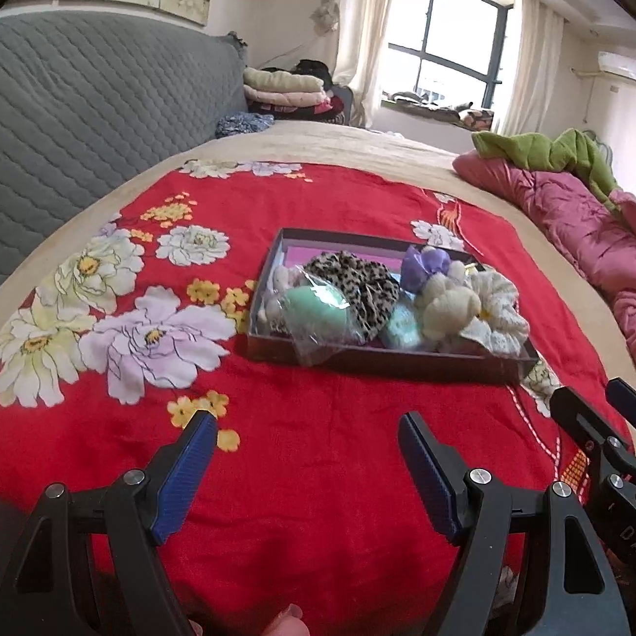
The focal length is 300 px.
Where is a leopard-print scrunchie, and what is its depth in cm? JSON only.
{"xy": [355, 289], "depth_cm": 26.9}
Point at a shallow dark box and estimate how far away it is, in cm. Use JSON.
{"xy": [378, 364], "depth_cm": 26.0}
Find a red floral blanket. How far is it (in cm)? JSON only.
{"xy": [315, 465], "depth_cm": 20.9}
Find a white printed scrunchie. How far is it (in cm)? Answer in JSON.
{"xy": [497, 312], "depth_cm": 25.7}
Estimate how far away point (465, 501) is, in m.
0.066
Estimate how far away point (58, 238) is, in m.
0.384
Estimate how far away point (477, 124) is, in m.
2.051
